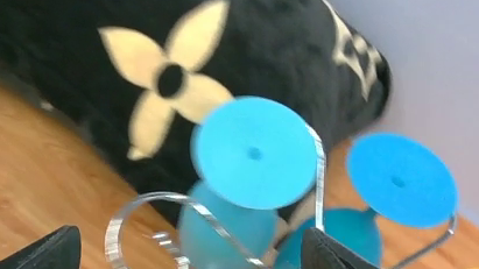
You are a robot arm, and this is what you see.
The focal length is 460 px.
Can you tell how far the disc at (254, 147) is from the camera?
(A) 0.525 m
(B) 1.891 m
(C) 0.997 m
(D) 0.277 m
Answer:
D
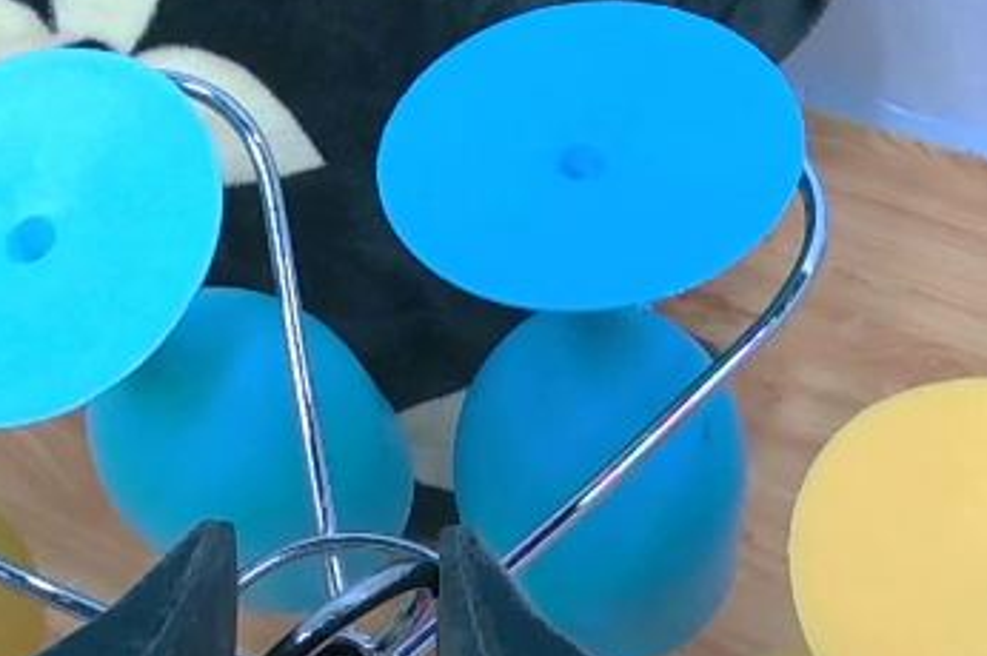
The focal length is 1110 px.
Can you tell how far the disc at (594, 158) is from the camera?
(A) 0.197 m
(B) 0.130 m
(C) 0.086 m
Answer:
A
